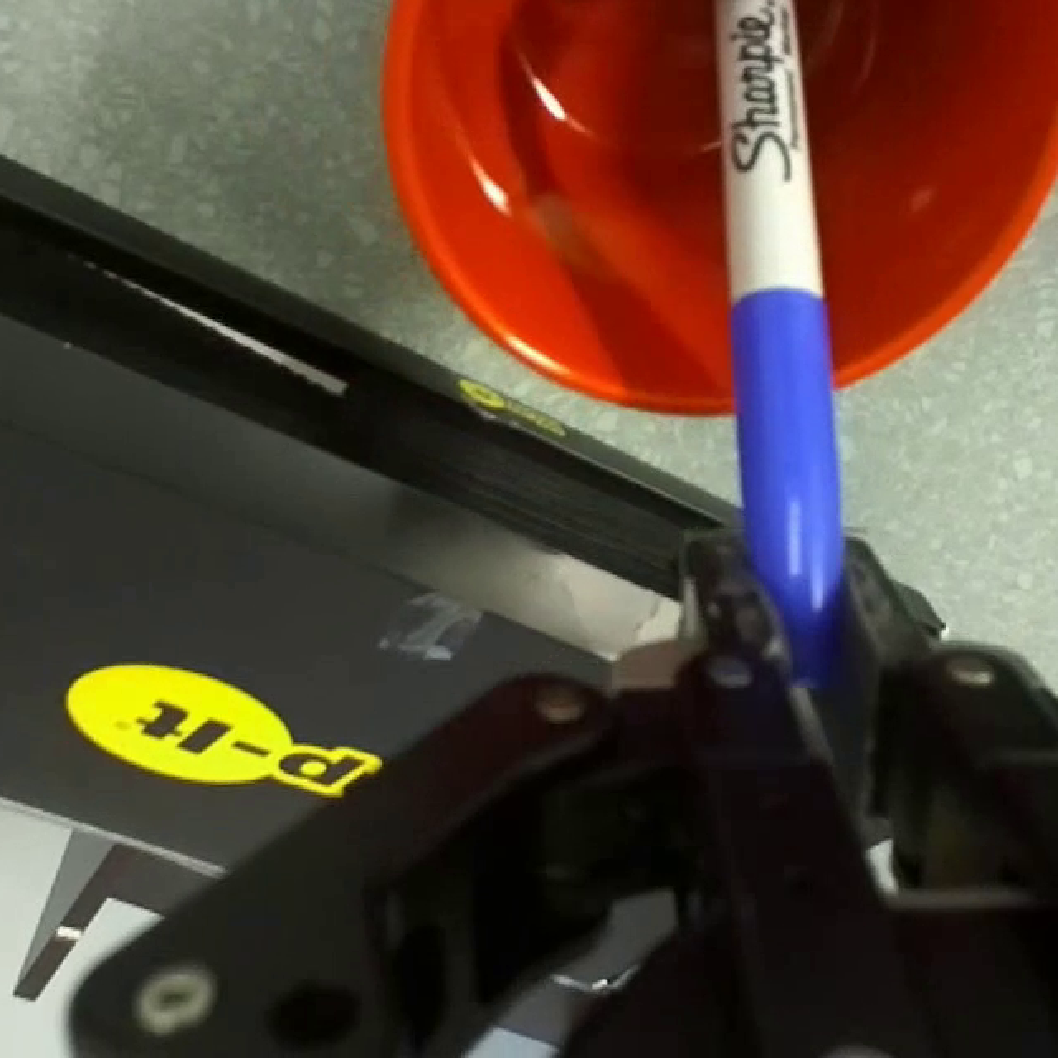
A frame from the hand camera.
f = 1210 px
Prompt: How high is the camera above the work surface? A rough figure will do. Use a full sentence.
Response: The lens's height over the work surface is 9 in.

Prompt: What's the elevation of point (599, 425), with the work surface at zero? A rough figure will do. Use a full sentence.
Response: Relative to the work surface, the height of point (599, 425) is 0 in.

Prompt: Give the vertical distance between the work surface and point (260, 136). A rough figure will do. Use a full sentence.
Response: Point (260, 136) is 0 in above the work surface.

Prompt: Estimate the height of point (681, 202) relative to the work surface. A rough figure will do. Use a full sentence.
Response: Point (681, 202) is 1 in above the work surface.

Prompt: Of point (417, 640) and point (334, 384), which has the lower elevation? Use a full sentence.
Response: The one that's lower is point (334, 384).

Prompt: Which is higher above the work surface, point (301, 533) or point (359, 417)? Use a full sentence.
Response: Of point (301, 533) and point (359, 417), point (301, 533) is higher.

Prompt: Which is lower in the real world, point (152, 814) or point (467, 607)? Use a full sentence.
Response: Of point (152, 814) and point (467, 607), point (152, 814) is lower.

